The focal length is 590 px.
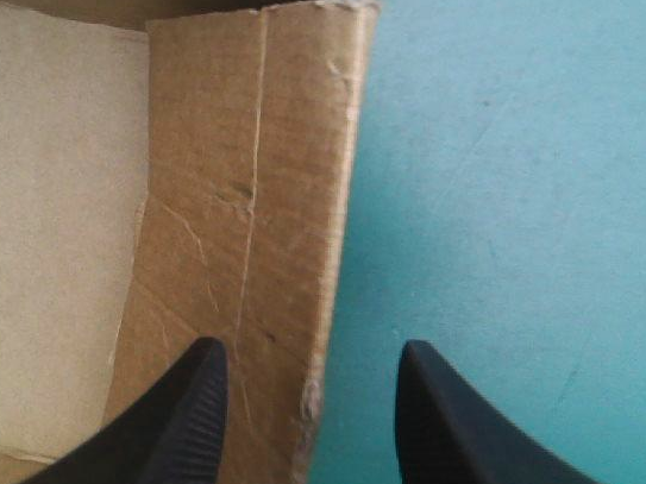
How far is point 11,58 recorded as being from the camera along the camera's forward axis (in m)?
0.212

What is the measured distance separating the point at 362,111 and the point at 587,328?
0.119 m

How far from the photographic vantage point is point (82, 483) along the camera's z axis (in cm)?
6.9

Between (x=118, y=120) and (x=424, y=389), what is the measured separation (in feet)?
0.536

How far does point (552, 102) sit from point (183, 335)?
6.15 inches

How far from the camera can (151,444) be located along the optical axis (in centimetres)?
7.9

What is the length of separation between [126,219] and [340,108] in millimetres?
131

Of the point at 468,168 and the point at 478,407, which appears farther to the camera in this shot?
the point at 468,168

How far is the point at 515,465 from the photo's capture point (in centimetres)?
7.8

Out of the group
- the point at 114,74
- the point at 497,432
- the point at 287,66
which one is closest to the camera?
the point at 497,432

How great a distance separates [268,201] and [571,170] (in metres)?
0.138

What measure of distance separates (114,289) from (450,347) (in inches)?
5.16

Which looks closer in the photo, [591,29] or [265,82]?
[265,82]

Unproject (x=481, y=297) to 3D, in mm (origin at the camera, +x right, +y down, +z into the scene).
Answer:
(61, 21, 229)

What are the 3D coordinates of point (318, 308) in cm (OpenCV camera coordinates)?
(-0.1, 1.4, 12.0)

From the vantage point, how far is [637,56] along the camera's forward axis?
0.714ft

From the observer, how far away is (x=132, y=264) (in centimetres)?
22.0

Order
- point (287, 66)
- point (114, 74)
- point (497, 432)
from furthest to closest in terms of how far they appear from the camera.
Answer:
point (114, 74), point (287, 66), point (497, 432)

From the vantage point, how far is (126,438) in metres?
0.081

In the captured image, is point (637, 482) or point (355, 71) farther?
point (637, 482)

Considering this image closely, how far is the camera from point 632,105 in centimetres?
22.0

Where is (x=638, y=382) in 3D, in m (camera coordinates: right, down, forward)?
(0.119, 0.053, 0.231)

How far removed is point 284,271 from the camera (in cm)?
12.9
